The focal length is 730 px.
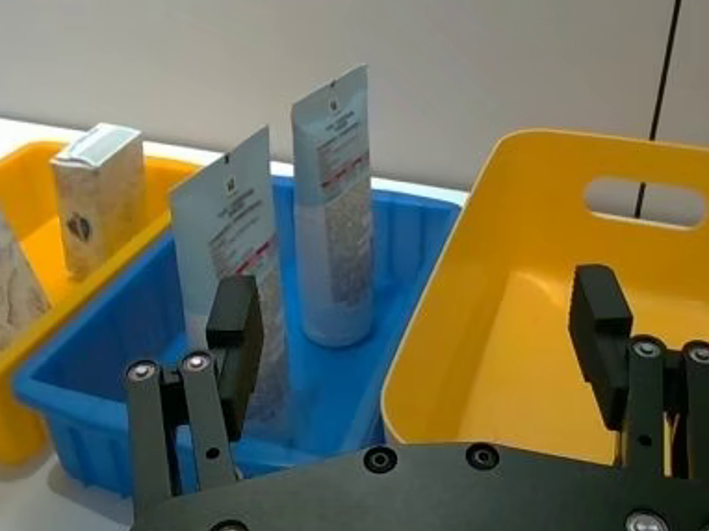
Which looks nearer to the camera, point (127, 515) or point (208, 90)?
point (127, 515)

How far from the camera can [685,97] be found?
0.517 m

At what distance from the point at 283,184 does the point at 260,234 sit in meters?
0.176

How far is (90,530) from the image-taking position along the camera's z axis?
36.9 cm

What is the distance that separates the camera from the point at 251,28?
2.048 ft

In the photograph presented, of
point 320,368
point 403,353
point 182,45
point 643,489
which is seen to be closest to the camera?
point 643,489

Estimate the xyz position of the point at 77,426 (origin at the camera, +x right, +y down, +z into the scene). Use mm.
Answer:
(-126, 72, 342)

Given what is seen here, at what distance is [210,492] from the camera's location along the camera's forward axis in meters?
0.123

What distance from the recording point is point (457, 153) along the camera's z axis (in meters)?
0.619

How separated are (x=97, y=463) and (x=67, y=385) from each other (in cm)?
4.3

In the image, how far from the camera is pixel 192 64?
0.669 metres

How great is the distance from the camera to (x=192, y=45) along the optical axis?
65.7cm

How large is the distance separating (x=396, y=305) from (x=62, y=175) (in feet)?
0.766

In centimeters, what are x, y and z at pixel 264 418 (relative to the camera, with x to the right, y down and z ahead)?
(-4.5, 7.7, 37.8)

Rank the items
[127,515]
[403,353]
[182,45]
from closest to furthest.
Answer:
[403,353] < [127,515] < [182,45]

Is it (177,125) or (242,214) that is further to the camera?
(177,125)

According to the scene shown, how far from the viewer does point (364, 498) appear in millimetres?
119

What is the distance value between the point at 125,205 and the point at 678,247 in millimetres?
370

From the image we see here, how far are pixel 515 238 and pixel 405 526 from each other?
390 mm

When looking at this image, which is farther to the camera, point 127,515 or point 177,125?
point 177,125

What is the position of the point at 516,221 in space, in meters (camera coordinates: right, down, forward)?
(0.108, -0.030, 0.482)

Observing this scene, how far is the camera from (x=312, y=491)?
0.398ft
